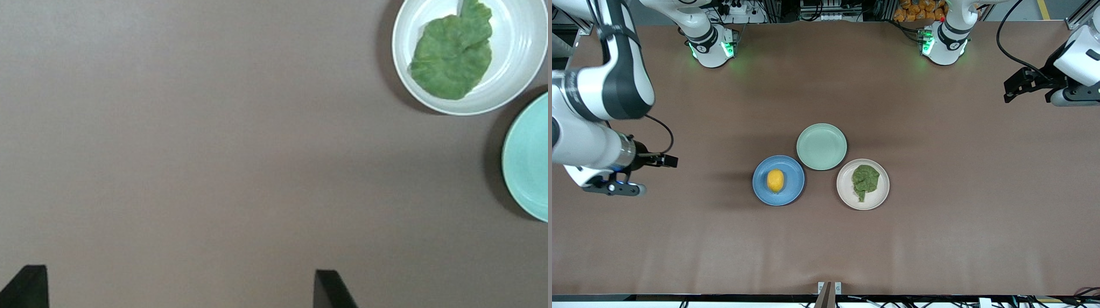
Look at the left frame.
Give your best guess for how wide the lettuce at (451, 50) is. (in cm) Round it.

approximately 12 centimetres

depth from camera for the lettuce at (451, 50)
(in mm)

approximately 584 millimetres

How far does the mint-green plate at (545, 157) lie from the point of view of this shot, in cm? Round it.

approximately 61 centimetres

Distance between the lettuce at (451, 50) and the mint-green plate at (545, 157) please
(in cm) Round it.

approximately 20 centimetres

